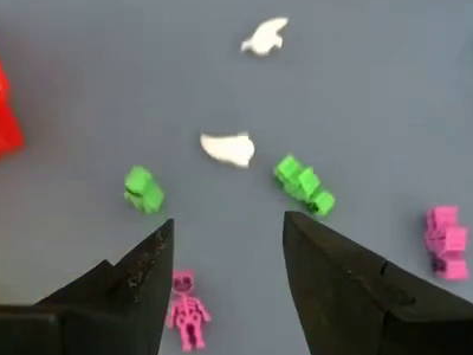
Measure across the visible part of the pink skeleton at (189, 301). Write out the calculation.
Actual span ~ 3.4 cm
Edge pixels: (189, 271), (189, 350)
Span in pixels = 350 - 271 = 79 px
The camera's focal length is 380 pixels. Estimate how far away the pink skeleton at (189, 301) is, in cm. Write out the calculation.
Depth = focal length * actual span / span in pixels = 380 * 3.4 / 79 = 16.4 cm
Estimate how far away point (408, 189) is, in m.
0.207
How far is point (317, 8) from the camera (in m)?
0.266
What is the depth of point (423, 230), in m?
0.197
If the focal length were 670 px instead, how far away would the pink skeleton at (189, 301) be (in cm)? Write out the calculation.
Depth = focal length * actual span / span in pixels = 670 * 3.4 / 79 = 28.8 cm
